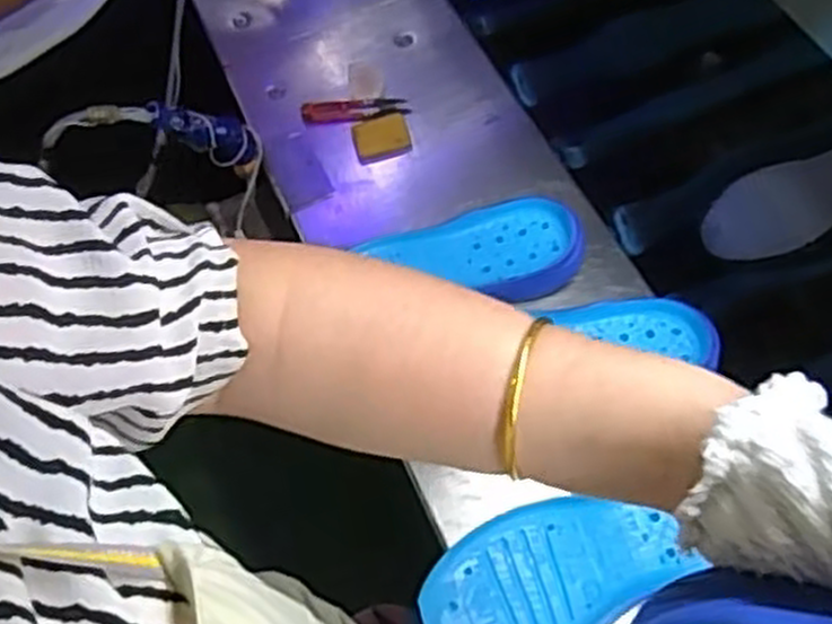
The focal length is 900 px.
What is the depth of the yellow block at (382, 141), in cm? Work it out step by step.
Edges: (353, 145), (410, 129)
Actual size across the view: about 5.4 cm
Apparent size = sqrt((410 - 353)^2 + (145 - 129)^2) = 59 px
Depth = focal length * actual size / apparent size = 900 * 5.4 / 59 = 82.4 cm
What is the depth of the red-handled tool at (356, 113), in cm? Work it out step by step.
Edges: (300, 114), (409, 106)
Actual size across the view: about 10.2 cm
Apparent size = sqrt((409 - 300)^2 + (114 - 106)^2) = 109 px
Depth = focal length * actual size / apparent size = 900 * 10.2 / 109 = 84.2 cm
